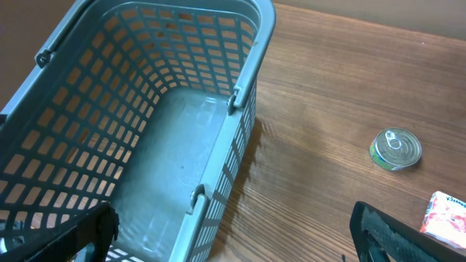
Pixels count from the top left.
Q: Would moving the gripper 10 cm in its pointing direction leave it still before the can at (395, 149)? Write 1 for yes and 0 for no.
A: 1
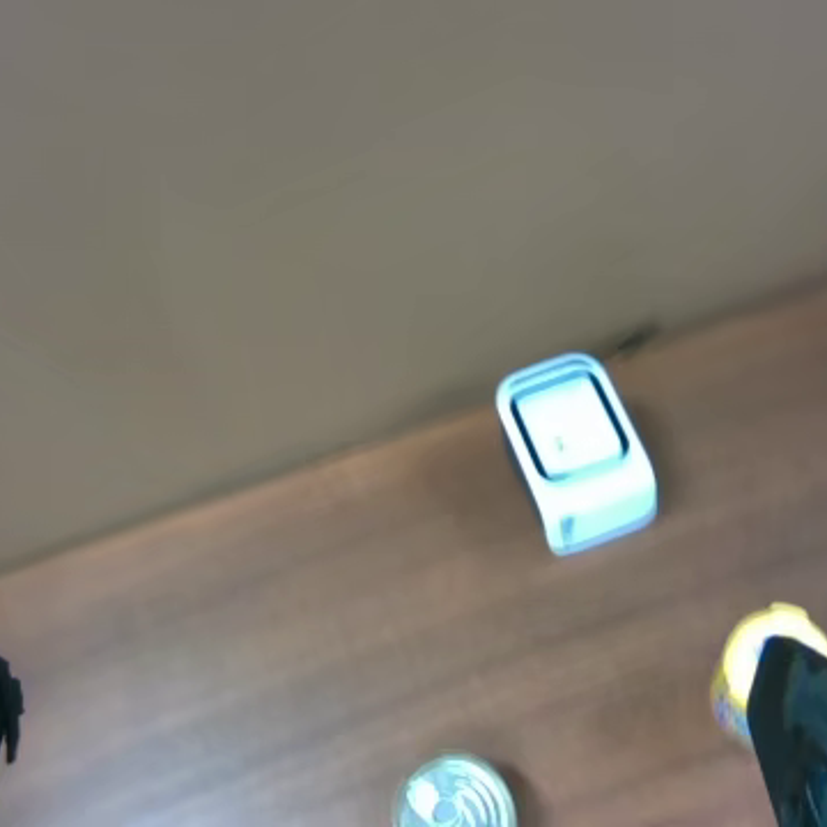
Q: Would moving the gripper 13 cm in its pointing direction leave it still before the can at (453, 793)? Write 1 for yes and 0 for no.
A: 1
